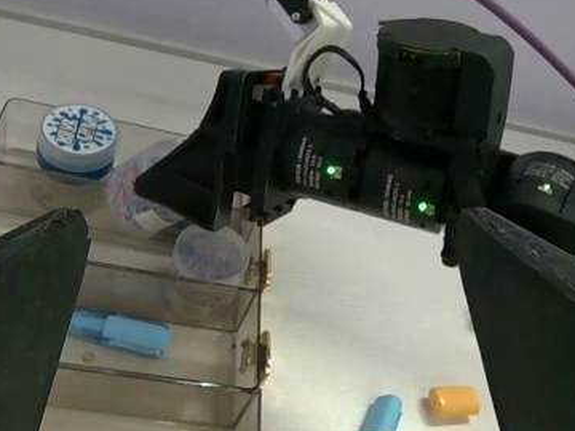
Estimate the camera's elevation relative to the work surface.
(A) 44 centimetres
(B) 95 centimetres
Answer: (A) 44 centimetres
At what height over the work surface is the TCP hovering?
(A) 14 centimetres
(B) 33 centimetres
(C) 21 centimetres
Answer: (B) 33 centimetres
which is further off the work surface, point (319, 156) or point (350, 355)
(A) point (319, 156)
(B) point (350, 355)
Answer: (A) point (319, 156)
